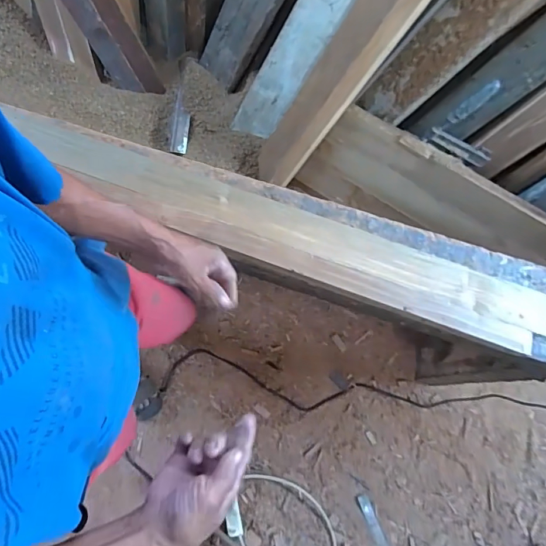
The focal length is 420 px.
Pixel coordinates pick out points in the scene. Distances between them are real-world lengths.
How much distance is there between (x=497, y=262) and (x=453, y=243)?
8.9 cm

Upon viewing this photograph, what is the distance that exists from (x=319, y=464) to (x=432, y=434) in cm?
35.0

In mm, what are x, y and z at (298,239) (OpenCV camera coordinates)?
(37, -72, 807)

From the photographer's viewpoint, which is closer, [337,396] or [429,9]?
[429,9]

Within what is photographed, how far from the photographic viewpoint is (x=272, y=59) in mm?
1039

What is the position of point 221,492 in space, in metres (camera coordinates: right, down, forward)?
(-0.064, 0.229, 0.491)

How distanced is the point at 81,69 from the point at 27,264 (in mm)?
1097

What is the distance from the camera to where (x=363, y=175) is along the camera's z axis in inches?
48.21

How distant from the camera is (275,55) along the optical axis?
1027mm

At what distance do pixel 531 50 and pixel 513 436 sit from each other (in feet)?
3.474

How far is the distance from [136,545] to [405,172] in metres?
1.011

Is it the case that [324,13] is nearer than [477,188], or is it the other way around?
[324,13]

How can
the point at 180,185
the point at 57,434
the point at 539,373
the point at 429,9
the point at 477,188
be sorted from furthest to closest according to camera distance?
the point at 477,188 > the point at 539,373 > the point at 429,9 > the point at 180,185 > the point at 57,434

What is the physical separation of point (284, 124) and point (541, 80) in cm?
57.5

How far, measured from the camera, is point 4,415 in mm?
273

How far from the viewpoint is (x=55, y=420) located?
1.119 ft

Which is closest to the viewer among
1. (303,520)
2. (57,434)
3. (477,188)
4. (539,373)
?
(57,434)

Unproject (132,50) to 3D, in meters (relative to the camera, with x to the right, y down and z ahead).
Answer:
(-0.414, -0.656, 1.095)

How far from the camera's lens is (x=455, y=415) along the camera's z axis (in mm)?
1445

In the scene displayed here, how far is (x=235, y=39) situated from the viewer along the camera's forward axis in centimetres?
109.1

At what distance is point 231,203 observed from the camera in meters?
0.791

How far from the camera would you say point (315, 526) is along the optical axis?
4.451 feet

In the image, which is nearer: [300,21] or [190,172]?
[190,172]
